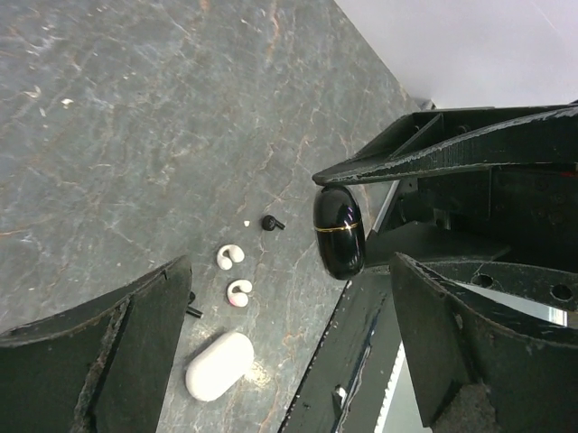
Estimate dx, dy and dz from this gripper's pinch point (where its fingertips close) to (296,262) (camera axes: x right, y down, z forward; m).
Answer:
(0.005, 0.034, 0.266)

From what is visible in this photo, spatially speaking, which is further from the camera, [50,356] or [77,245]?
[77,245]

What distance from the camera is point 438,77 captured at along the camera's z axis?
68.7 cm

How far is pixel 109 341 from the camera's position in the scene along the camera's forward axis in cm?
8.3

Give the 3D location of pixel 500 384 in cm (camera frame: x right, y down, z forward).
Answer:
(4.1, 3.3, 7.0)

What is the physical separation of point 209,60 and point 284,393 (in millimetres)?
386

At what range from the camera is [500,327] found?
7.6cm

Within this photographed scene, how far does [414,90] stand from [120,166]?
2.005ft

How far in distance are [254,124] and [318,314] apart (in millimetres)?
241

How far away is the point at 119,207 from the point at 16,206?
7.4cm

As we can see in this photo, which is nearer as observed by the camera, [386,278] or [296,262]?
[296,262]

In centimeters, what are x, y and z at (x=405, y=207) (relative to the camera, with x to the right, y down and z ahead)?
(16.8, -1.5, 53.0)

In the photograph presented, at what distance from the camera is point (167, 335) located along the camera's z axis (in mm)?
121

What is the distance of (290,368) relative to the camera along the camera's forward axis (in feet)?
1.219

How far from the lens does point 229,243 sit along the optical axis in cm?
37.2

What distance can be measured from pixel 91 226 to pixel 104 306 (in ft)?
0.795

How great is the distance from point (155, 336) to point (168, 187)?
0.262 m

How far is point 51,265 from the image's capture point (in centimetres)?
27.6

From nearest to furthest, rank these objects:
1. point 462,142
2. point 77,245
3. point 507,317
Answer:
point 507,317
point 462,142
point 77,245

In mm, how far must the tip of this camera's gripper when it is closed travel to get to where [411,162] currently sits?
75

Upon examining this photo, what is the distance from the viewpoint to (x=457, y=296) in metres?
0.099

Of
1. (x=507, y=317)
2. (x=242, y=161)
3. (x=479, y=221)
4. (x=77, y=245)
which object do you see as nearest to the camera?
(x=507, y=317)

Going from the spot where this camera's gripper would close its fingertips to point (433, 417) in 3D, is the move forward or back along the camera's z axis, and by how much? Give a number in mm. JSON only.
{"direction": "back", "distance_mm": 47}

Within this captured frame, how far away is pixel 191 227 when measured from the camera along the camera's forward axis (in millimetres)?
351

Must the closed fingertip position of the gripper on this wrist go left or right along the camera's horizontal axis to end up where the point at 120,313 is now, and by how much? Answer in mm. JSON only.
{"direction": "left", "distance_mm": 42}

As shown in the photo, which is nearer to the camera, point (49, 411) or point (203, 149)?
point (49, 411)

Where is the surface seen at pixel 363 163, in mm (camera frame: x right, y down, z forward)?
(36, -28, 184)
